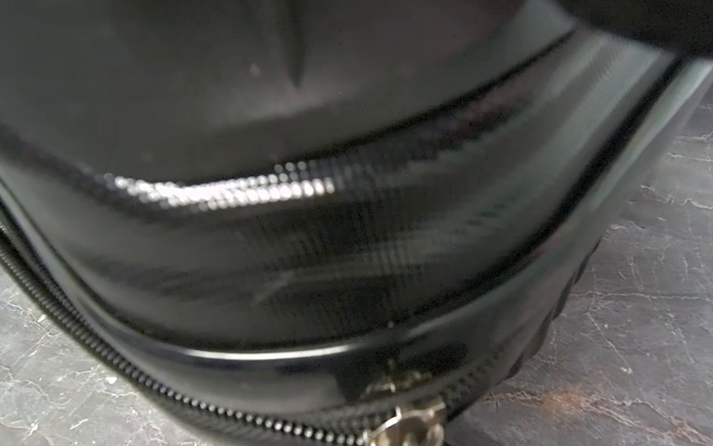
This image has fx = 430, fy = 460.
Could you work out the distance between pixel (x=628, y=412) and pixel (x=625, y=338), in cm? -> 3.4
Please estimate how far pixel (x=135, y=396) lies from pixel (x=663, y=282). In cm, please. -> 25.8
How far from pixel (x=508, y=407) is pixel (x=195, y=441), in cm? -> 13.4
what depth is pixel (x=195, y=441) at
In cm, please. -> 18.5
Pick the farther one: pixel (x=628, y=412) or pixel (x=135, y=396). -> pixel (x=135, y=396)
7 cm — is pixel (x=508, y=407) closer than that to the camera? -> Nope
